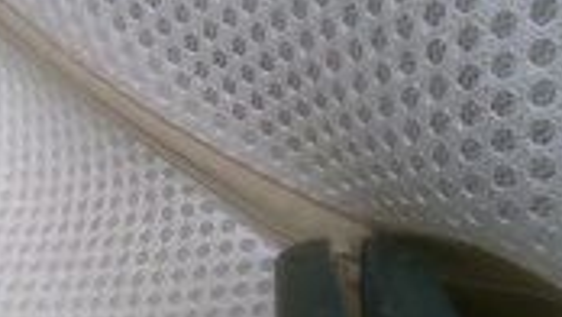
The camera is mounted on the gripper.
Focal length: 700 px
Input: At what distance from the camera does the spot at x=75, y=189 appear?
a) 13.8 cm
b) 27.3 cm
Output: a)
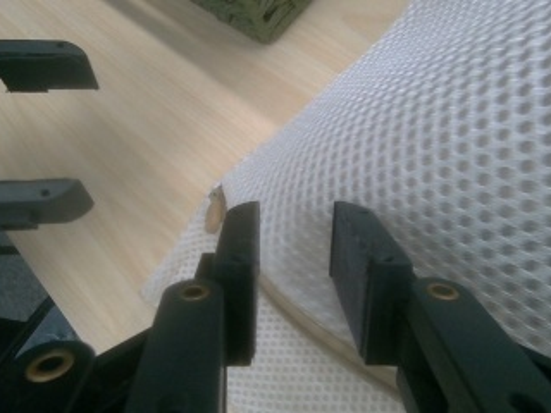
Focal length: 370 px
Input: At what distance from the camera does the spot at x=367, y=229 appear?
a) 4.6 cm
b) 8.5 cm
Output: b)
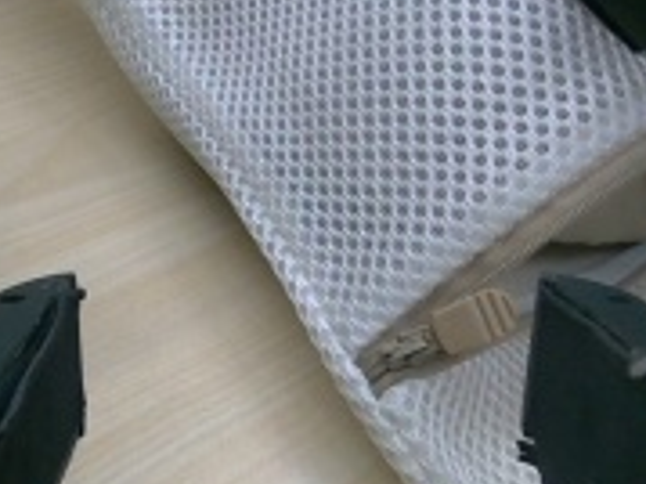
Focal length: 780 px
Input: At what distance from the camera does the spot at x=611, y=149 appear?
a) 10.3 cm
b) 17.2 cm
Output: b)
